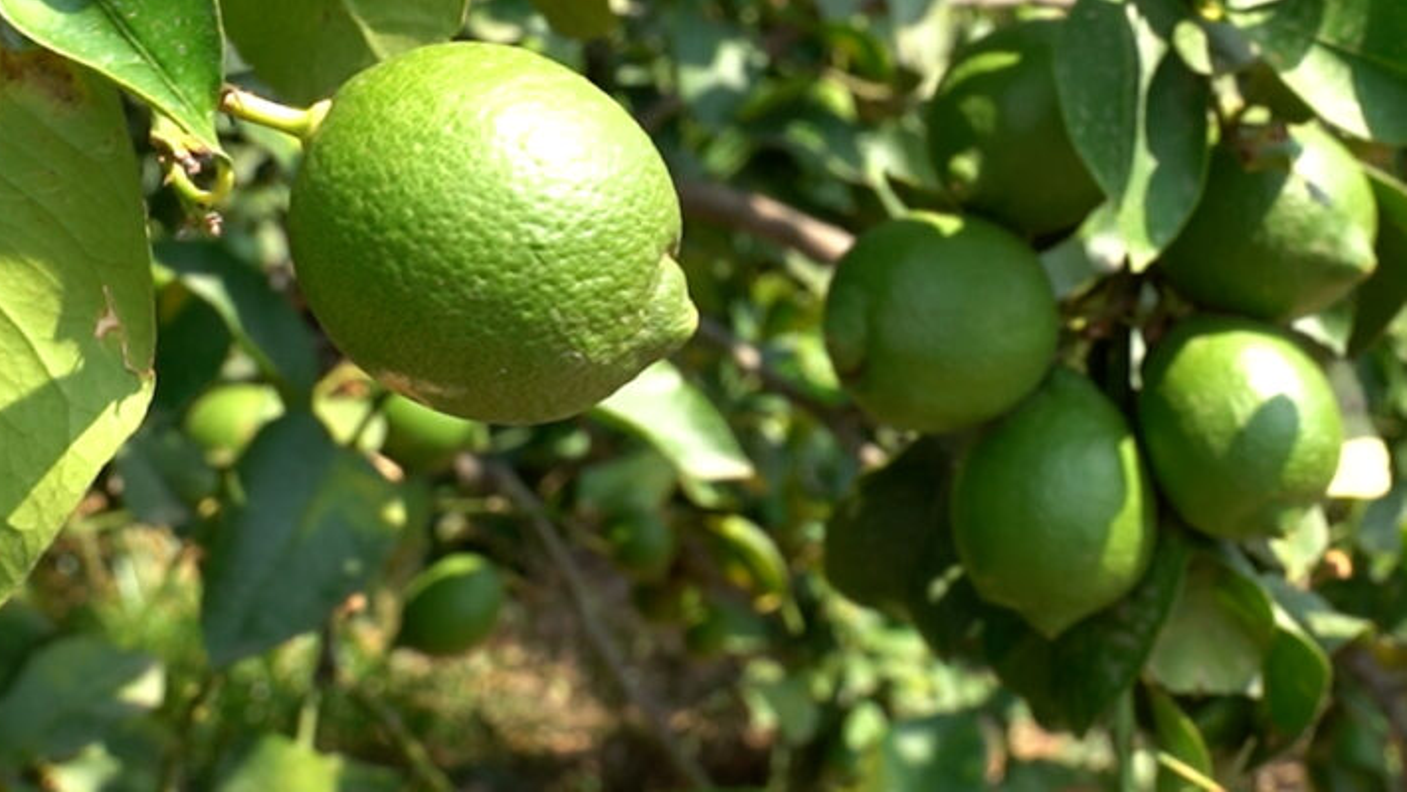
Input: Which is farther away in this picture, the fruit stem at pixel (274,113) or the lime fruit cluster at pixel (1043,420)?
Output: the lime fruit cluster
Input: Which one's further back, the spot at pixel (66,395) or the spot at pixel (264,567)?
Output: the spot at pixel (264,567)
Input: How far from the fruit stem at pixel (274,113) is the lime fruit cluster at pixel (1043,420)?
Output: about 7.6 inches
Input: What's the range from the camera to the citrus fruit at pixel (489,232)?
Output: about 15.5 inches
